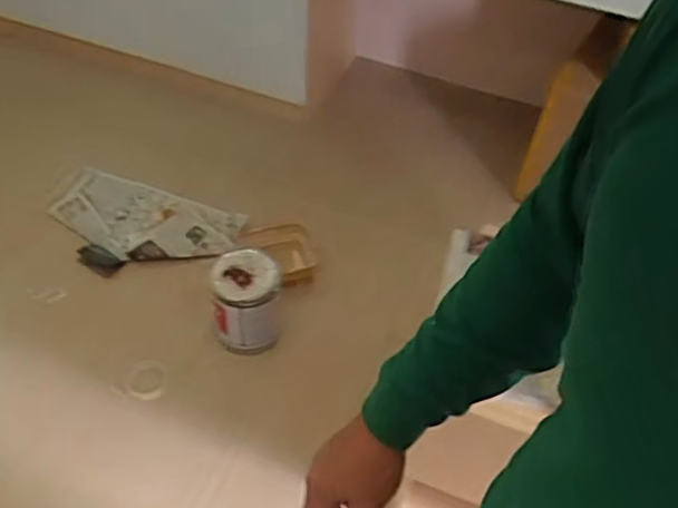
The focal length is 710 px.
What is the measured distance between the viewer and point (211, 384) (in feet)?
5.180

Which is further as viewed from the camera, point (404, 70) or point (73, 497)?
point (404, 70)

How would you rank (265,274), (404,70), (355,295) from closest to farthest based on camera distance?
1. (265,274)
2. (355,295)
3. (404,70)

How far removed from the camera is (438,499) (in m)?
1.236

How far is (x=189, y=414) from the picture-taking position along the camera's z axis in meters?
1.535

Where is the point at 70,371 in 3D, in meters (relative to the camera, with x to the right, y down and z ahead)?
(-0.584, 0.256, 1.549)

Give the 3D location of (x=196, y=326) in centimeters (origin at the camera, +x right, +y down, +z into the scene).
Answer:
(-33.1, 17.0, 165.3)

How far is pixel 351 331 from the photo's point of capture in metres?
1.667

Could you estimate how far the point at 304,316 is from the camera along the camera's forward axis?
5.505 feet

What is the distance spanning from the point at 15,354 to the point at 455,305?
1294 mm

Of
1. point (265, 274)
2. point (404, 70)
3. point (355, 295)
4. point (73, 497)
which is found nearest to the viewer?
point (73, 497)

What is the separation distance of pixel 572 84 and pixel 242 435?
115.7cm

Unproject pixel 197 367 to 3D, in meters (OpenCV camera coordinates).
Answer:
(-0.317, 0.254, 1.598)

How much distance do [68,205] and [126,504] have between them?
2.756ft

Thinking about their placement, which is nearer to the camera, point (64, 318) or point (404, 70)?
point (64, 318)

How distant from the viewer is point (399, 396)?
56.2 cm

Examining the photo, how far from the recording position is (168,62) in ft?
6.978

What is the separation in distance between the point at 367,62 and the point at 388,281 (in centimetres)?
93.9

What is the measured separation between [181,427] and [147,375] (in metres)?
0.147

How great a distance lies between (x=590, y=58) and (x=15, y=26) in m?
1.725

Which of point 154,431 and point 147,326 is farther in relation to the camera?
point 147,326

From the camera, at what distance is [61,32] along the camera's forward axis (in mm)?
2207

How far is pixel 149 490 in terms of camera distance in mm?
1406
